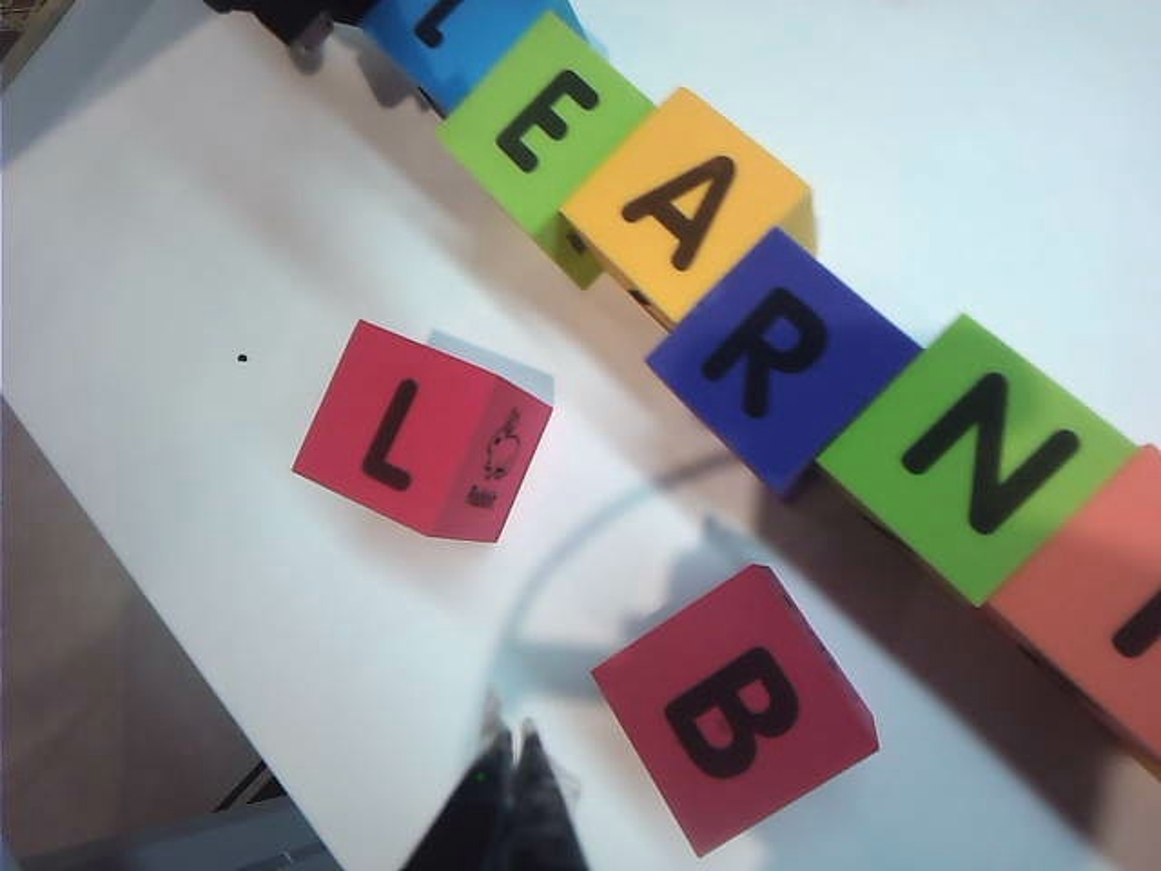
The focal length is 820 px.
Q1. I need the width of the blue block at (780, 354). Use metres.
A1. 0.050 m

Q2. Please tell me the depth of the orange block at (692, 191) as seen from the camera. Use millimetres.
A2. 226 mm

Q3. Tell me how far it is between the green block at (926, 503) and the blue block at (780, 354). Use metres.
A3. 0.050 m

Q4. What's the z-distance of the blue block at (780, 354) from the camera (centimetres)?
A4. 21.2 cm

